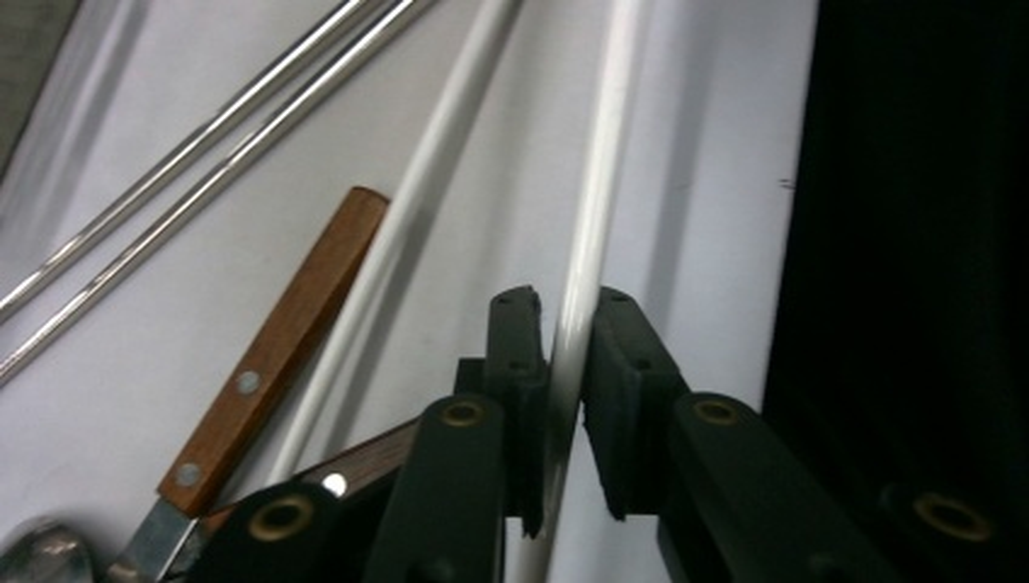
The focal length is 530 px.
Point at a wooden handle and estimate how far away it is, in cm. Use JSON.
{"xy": [297, 321], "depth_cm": 14.1}
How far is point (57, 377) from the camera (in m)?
0.157
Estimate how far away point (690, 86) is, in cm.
15.2
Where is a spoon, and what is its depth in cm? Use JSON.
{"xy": [44, 557], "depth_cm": 13.8}
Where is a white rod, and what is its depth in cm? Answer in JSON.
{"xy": [467, 86], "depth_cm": 16.2}
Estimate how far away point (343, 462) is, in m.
0.121
